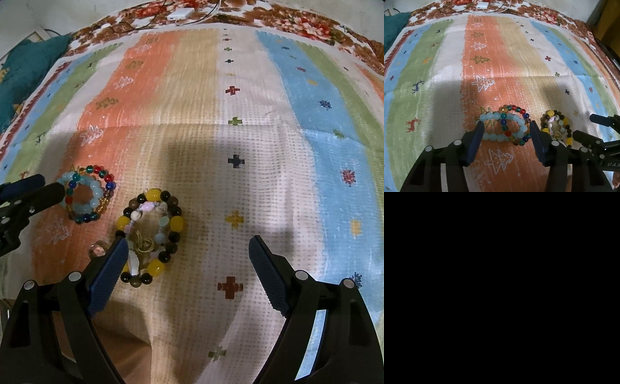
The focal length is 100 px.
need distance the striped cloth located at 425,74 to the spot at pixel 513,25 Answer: 0.381 meters
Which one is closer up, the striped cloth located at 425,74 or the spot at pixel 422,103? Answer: The spot at pixel 422,103
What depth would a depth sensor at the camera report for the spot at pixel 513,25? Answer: 0.366 meters
